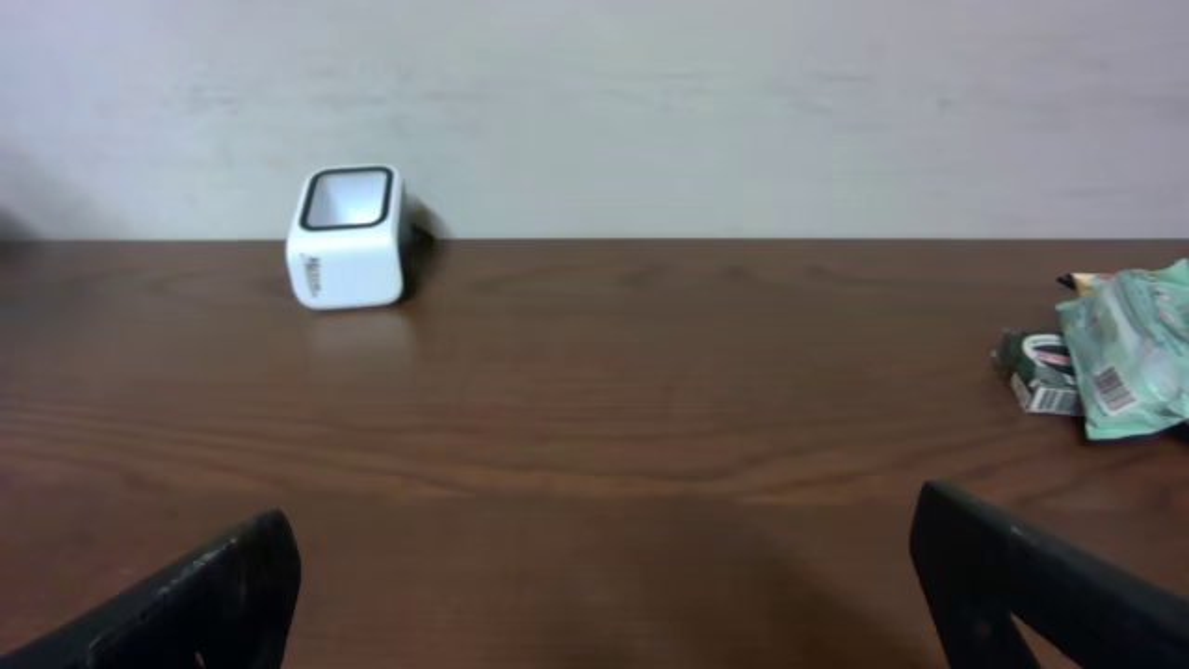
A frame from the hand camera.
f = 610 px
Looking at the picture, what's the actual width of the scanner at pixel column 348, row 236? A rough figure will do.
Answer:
approx. 9 centimetres
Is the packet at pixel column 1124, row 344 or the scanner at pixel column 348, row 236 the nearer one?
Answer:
the packet
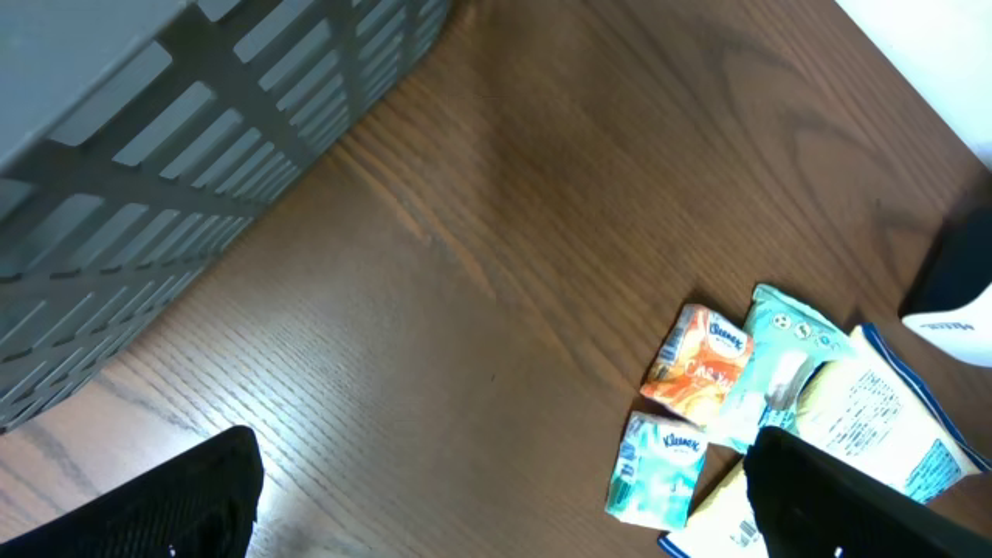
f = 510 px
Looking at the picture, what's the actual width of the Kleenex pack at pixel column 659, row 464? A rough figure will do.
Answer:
approx. 6 centimetres
